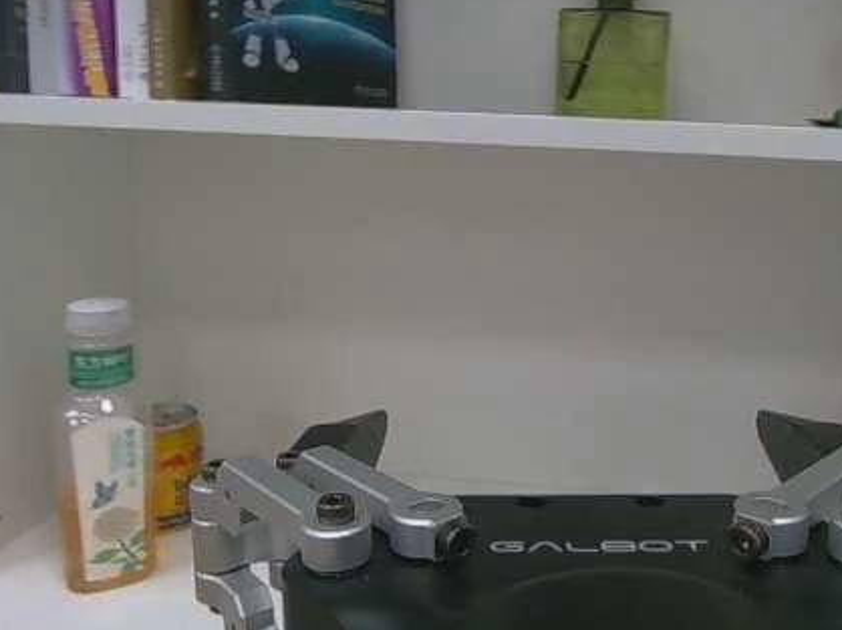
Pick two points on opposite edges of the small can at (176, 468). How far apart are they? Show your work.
Actual size ≈ 9.3 cm
Endpoints: (175, 405), (178, 525)
Size in the image = √((178 - 175)² + (525 - 405)²) = 120 px
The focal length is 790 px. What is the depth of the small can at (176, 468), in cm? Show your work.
Depth = focal length × actual size / size in the image = 790 × 9.3 / 120 = 61.2 cm
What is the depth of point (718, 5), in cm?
64.5
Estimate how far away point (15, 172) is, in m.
0.57
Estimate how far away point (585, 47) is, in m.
0.62
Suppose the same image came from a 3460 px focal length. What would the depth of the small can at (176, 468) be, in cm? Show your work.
Depth = focal length × actual size / size in the image = 3460 × 9.3 / 120 = 268.2 cm
